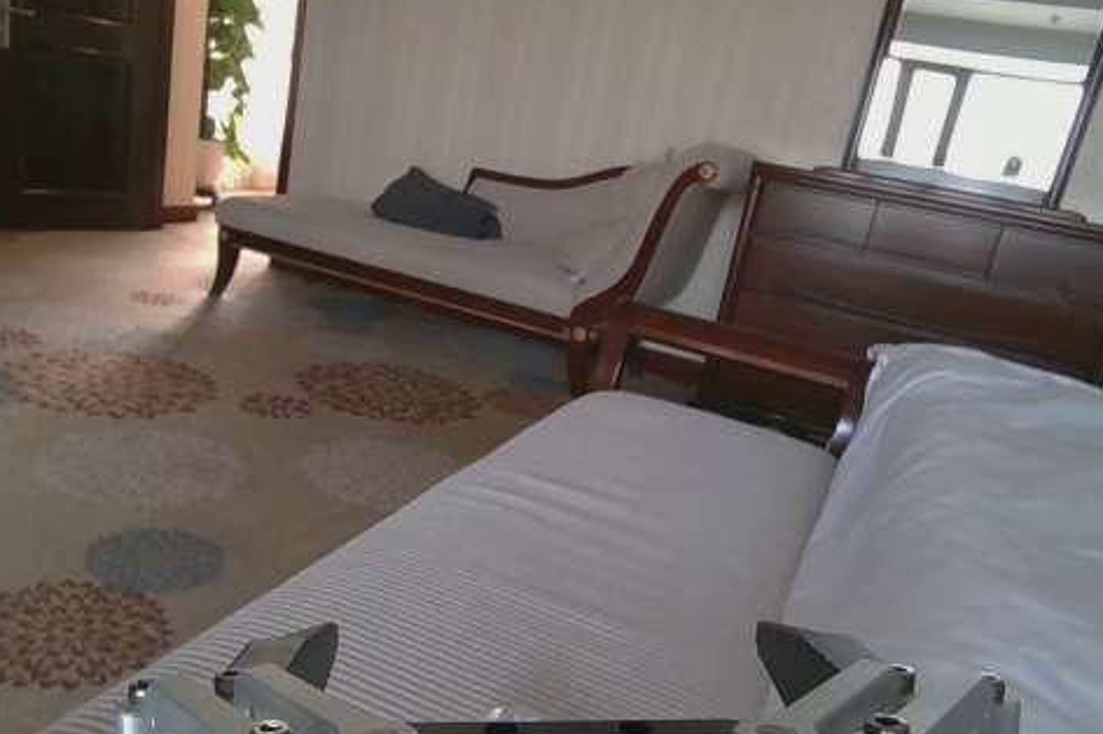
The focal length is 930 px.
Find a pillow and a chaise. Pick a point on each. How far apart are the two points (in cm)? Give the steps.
Pillow: at (419, 202), depth ≈ 340.4 cm
Chaise: at (592, 244), depth ≈ 298.6 cm
Offset in the image plane ≈ 63.8 cm
Depth offset = 340.4 - 298.6 = 41.8 cm
Distance = √(offset in the image plane² + depth offset²) = √(63.8² + 41.8²) = 76.3 cm
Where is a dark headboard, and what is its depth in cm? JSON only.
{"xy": [851, 260], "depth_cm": 279.0}
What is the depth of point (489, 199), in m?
3.566
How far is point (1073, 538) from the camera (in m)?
0.760
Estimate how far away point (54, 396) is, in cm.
221.9
